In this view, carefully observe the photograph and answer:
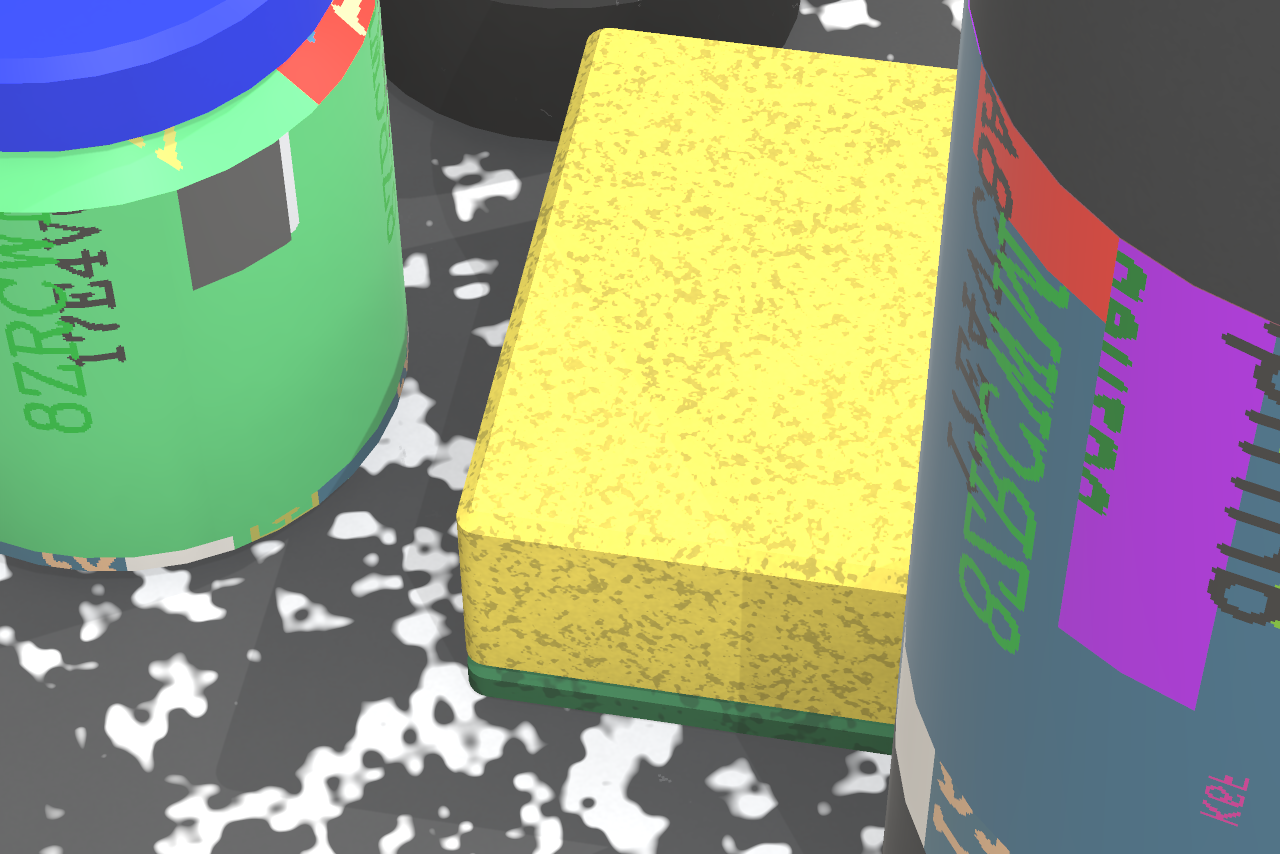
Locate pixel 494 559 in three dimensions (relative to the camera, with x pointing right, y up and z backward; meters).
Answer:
(-0.018, -0.016, -0.405)

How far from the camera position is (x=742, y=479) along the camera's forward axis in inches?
15.93

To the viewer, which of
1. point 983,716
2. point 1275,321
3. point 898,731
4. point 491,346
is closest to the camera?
point 1275,321

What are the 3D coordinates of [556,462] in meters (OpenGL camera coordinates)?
(-0.010, -0.004, -0.407)

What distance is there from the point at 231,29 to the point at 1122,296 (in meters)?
0.140

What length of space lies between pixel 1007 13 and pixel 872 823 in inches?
6.56

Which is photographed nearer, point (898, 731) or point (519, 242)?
point (898, 731)

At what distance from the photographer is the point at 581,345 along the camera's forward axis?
0.419m

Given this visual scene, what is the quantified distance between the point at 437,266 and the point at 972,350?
185 millimetres

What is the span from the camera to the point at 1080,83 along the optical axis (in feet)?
0.866

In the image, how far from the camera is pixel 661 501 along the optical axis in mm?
402

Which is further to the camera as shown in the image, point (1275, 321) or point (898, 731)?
point (898, 731)

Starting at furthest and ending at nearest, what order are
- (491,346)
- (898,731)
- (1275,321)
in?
(491,346), (898,731), (1275,321)

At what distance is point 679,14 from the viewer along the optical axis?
476 millimetres

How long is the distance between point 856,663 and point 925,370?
3.9 cm

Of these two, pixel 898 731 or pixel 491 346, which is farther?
pixel 491 346

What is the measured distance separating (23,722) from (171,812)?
0.025 meters

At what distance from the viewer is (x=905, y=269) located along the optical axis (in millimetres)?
427

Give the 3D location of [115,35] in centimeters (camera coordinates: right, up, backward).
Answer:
(-6.0, 4.5, -37.3)

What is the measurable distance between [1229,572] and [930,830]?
8.3 cm

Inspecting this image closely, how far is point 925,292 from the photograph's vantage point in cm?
42.5

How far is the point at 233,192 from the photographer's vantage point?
1.281 feet

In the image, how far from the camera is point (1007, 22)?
10.78 inches
